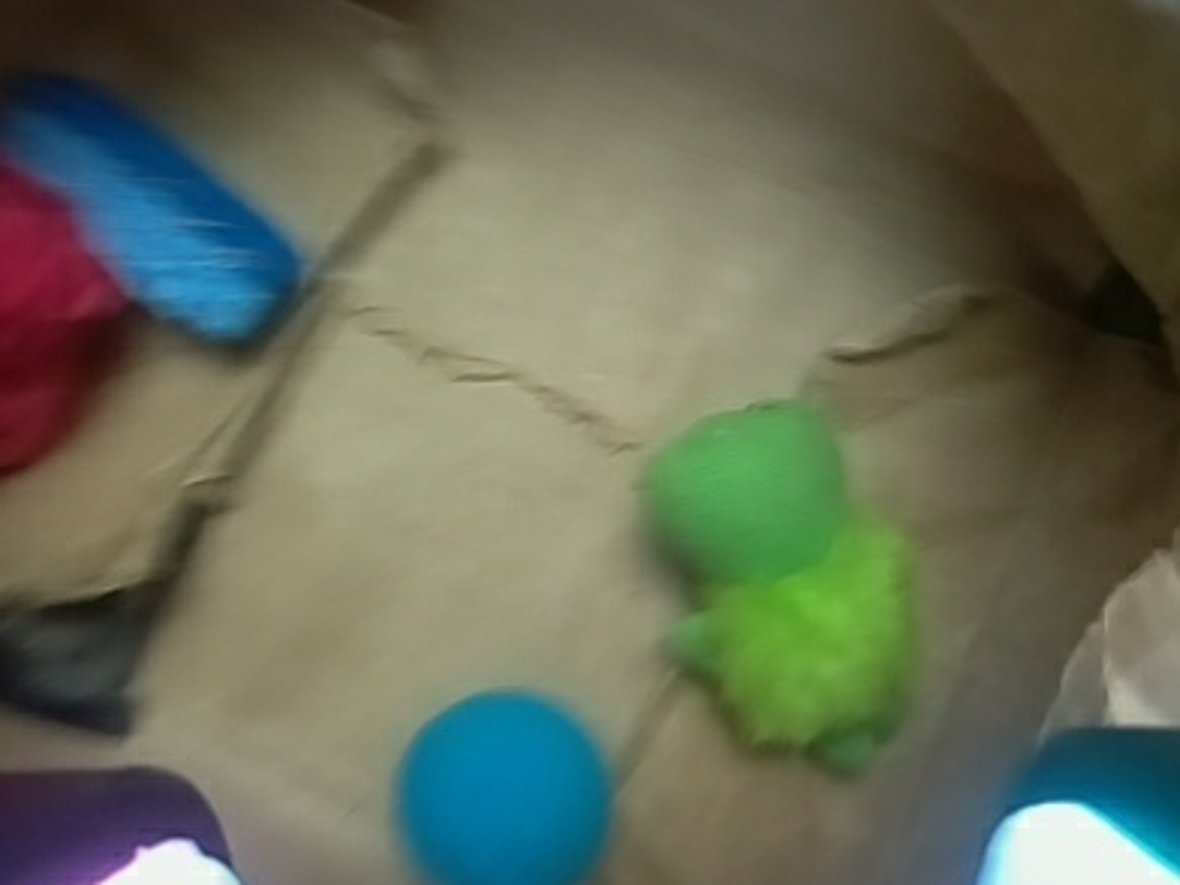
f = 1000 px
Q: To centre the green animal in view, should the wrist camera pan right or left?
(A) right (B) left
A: A
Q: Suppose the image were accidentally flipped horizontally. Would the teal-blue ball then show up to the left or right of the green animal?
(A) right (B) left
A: A
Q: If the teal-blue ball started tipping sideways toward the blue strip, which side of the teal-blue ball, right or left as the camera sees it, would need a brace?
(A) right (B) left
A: B
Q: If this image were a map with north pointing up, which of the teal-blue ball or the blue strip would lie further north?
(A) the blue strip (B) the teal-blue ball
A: A
